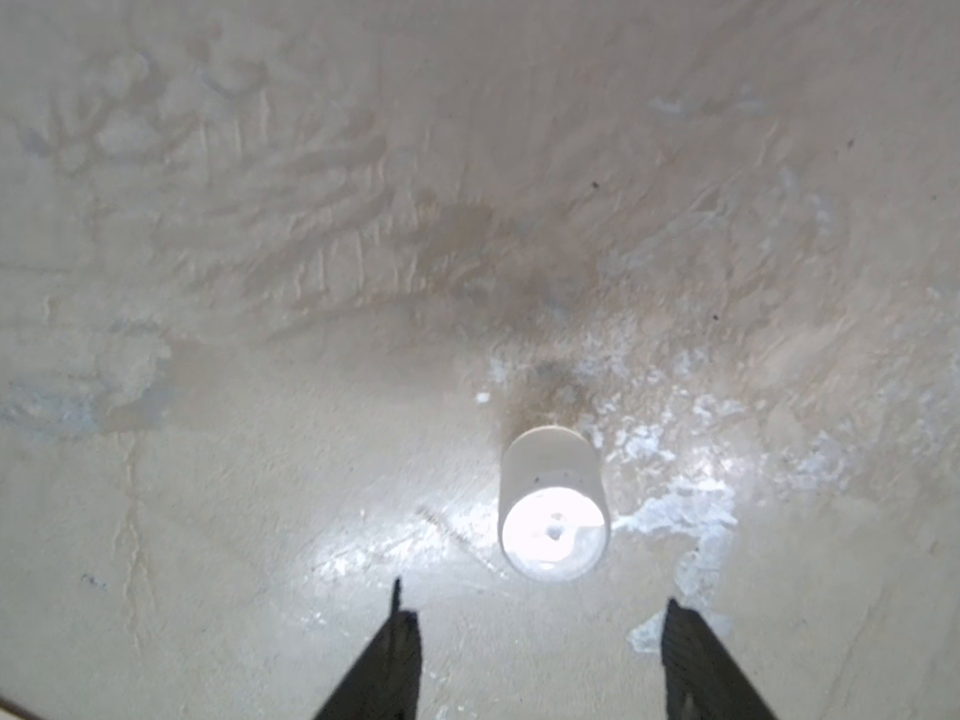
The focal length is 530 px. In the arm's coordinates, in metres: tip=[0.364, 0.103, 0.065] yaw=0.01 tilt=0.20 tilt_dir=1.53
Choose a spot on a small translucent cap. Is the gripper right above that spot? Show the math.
Small translucent cap: at (550, 507)
Going straight down, the gripper lands at: (538, 565)
Error right in the image ≈ 0.003 m
Error up in the image ≈ 0.014 m
Image right, in the arm's axes = (cos(yaw), sin(yaw)) = (cos(0.01), sin(0.01)) = (1.000, 0.010)
Image up, in the arm's axes = (-sin(yaw), cos(yaw)) = (-0.010, 1.000)
Move = error right × image right + error up × image up = 0.003 × (1.000, 0.010) + 0.014 × (-0.010, 1.000) = (0.003, 0.014) m
Target = tip + move = (0.364, 0.103) + (0.003, 0.014) = (0.367, 0.117) m
Length of the move = √(0.003² + 0.014²) = 0.014 m
Lined up (within 0.02 m)? 0.014 < 0.02, so yes
